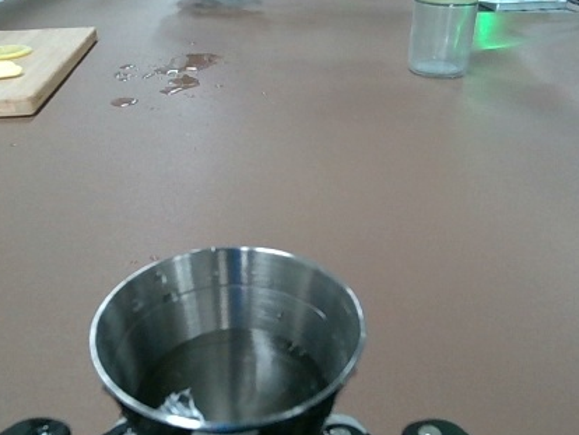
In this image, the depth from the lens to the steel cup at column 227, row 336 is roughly 12.3 cm.
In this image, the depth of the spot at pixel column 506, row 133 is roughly 48.8 cm.
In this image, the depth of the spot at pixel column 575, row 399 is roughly 23.3 cm.
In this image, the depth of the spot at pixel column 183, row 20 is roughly 92.8 cm.
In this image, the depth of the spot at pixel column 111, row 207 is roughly 36.4 cm.
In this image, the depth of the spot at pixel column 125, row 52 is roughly 72.6 cm.
